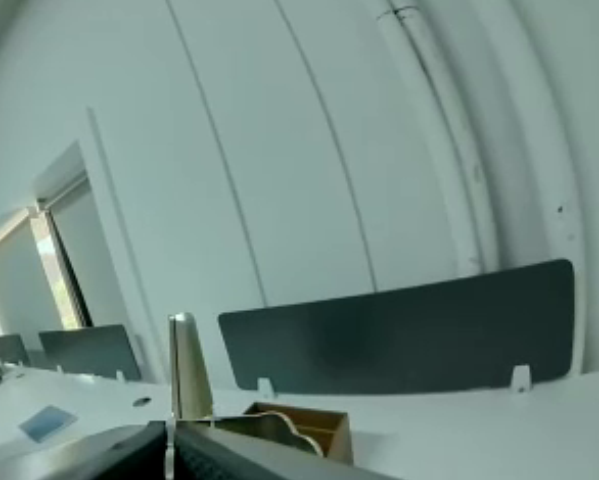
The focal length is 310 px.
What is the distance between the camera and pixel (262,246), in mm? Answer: 876 mm
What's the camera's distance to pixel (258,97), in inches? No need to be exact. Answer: 32 in
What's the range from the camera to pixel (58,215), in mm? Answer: 1326 mm
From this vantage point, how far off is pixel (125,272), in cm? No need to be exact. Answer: 100 cm
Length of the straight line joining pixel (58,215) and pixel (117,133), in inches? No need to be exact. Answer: 31 in
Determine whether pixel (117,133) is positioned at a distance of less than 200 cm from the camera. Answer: yes
